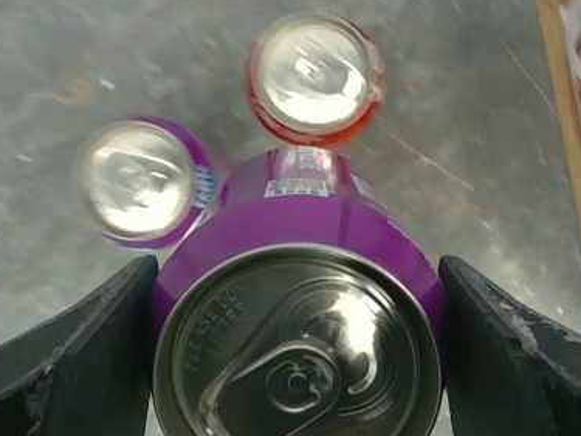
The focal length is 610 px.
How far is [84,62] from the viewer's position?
39.2 cm

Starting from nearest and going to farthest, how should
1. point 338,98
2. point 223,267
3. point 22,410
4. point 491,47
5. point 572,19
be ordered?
point 22,410, point 223,267, point 338,98, point 572,19, point 491,47

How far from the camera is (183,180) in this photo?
27.6cm

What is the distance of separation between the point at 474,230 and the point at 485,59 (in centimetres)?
10.8

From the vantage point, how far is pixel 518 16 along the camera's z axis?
1.222 feet

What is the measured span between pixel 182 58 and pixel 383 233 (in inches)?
11.89

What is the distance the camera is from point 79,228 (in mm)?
394

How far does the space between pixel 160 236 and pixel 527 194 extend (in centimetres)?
23.0

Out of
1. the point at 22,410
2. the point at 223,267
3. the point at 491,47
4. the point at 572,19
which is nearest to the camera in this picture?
the point at 22,410

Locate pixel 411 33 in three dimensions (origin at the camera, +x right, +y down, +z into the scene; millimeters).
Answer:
(77, -117, 377)

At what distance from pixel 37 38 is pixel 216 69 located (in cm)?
12.0

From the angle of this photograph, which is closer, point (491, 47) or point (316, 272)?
point (316, 272)

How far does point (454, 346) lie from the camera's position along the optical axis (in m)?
0.124

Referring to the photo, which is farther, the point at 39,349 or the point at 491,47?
the point at 491,47

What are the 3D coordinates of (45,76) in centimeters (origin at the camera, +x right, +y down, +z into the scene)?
(-15.9, -9.2, 39.4)

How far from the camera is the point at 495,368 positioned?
9.8 cm

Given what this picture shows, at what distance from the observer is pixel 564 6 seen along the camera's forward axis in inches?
13.73

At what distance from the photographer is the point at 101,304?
0.111m

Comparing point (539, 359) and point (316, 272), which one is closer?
point (539, 359)

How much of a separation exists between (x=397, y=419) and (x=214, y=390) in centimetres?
3.5

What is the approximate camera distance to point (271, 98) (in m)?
0.272

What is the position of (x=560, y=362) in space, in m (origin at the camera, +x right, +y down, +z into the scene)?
(0.037, 0.020, 0.083)

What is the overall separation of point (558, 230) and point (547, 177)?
1.33 inches
